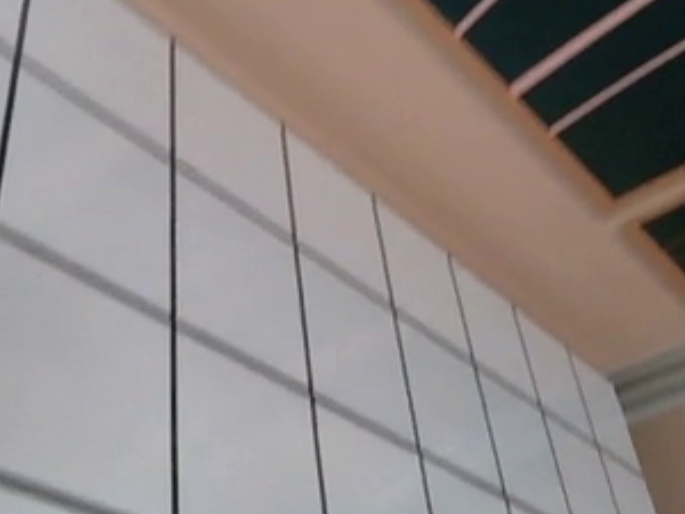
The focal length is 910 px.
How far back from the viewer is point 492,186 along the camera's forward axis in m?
0.719

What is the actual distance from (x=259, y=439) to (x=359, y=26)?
0.937 feet

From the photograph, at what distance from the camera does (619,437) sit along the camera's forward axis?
2.846ft

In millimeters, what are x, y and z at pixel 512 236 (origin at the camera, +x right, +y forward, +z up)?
(137, 772, 17)

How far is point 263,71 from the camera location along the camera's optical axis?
58.9 cm

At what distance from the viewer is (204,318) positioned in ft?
1.400

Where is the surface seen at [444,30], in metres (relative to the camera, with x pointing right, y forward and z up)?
(0.064, 0.594, 0.145)

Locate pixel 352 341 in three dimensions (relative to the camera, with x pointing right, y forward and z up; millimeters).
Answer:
(5, 536, -49)

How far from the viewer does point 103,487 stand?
0.327 m

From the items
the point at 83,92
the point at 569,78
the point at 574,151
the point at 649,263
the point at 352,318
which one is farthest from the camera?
the point at 649,263

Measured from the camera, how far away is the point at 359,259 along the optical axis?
1.946 ft

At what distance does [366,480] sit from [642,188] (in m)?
0.387

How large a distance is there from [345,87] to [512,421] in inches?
10.60

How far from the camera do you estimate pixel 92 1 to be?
472mm

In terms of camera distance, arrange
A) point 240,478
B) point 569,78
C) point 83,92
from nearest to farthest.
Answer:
point 240,478 → point 83,92 → point 569,78

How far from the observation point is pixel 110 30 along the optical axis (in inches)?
18.67

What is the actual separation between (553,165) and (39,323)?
18.67 inches

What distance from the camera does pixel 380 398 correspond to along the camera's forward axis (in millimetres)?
530

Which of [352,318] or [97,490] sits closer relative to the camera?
[97,490]

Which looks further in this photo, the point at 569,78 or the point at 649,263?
the point at 649,263

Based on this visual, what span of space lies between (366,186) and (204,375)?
285mm

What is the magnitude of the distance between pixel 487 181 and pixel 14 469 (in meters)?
0.491

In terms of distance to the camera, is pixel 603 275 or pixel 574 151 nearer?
pixel 574 151
